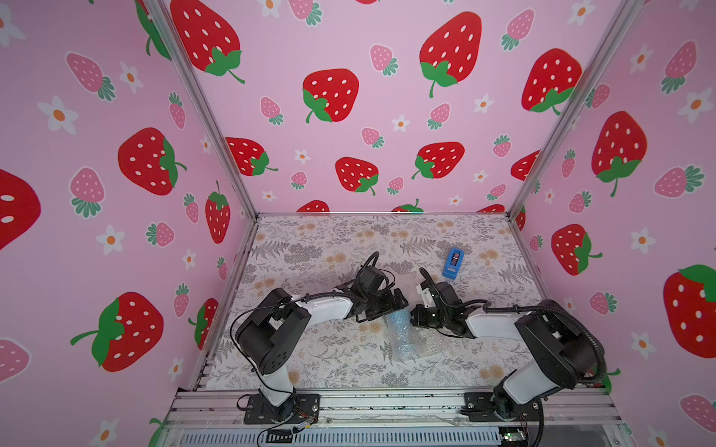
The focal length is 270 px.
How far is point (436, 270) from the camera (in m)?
1.053
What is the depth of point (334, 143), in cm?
101.6
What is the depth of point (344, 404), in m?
0.775
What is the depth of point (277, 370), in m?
0.495
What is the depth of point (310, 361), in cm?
84.1
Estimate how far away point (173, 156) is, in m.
0.777
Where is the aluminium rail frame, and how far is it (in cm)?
(359, 407), 77.0 cm
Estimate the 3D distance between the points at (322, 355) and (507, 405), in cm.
52.0
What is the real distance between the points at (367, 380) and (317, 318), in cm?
36.8
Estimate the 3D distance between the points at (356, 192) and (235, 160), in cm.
49.2
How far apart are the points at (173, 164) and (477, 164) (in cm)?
104.4
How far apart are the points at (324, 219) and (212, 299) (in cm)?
53.5
